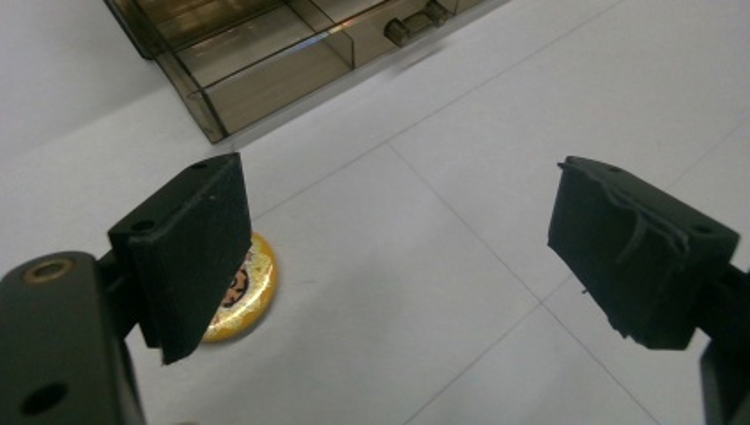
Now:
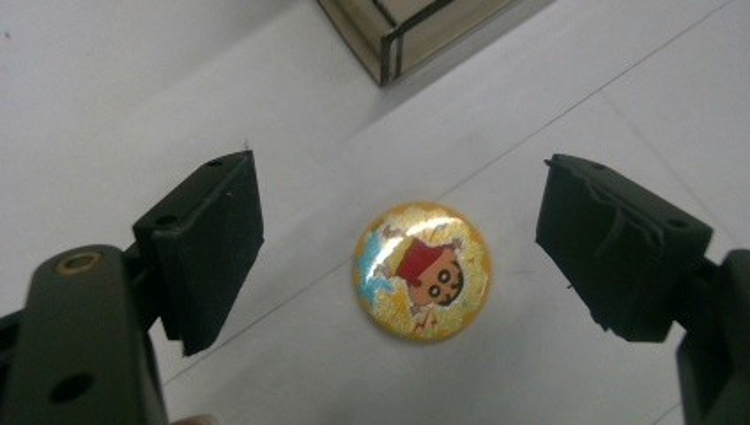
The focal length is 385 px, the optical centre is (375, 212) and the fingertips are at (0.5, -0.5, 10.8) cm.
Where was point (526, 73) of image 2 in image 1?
[330, 131]
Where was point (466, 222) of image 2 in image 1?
[262, 240]
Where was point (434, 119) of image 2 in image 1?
[252, 165]
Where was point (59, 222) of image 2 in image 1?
out of view
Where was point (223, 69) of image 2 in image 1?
[89, 134]
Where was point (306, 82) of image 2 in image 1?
[155, 141]
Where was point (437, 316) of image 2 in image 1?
[221, 316]
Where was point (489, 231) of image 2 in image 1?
[283, 248]
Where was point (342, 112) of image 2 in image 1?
[178, 162]
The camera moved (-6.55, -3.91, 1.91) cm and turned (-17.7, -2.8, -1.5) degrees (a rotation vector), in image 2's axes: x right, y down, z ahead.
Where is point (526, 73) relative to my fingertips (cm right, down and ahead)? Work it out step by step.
Match in image 1: (330, 131)
Lens distortion: small
Without the rotation = (330, 131) rotated by (17.7, 2.8, 1.5) degrees = (349, -7)
Parallax in x = 349 − 526 = -177 px
Pixels from centre = 349 − 375 = -26 px
Depth = (focal length × move right − pixels from centre × move ahead) / parallax = (385 × (-6.55) − (-26) × 1.91) / (-177) = (-2521.75 − (-49.66)) / (-177) = -2472.09 / (-177) = 14.0 cm
Right of the camera = (x − centre x) × depth / focal length = (526 − 375) × 14.0 / 385 = 5.5 cm
Down from the camera = (y − centre y) × depth / focal length = (73 − 212) × 14.0 / 385 = -5.1 cm
Offset = (right, down, depth) − fingertips = (5.5, -5.1, 14.0) − (0.5, -0.5, 10.8) = (5.0, -4.6, 3.2) cm
Would closing now pinch that exact spot? no
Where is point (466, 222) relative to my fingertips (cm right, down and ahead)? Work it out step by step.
Match in image 1: (262, 240)
Lens distortion: small
Without the rotation = (262, 240) rotated by (17.7, 2.8, 1.5) degrees = (280, 117)
Parallax in x = 280 − 466 = -186 px
Pixels from centre = 280 − 375 = -95 px
Depth = (focal length × move right − pixels from centre × move ahead) / parallax = (385 × (-6.55) − (-95) × 1.91) / (-186) = (-2521.75 − (-181.45)) / (-186) = -2340.3 / (-186) = 12.6 cm
Right of the camera = (x − centre x) × depth / focal length = (466 − 375) × 12.6 / 385 = 3.0 cm
Down from the camera = (y − centre y) × depth / focal length = (222 − 212) × 12.6 / 385 = 0.3 cm
Offset = (right, down, depth) − fingertips = (3.0, 0.3, 12.6) − (0.5, -0.5, 10.8) = (2.5, 0.8, 1.8) cm
Would closing now pinch that exact spot? no
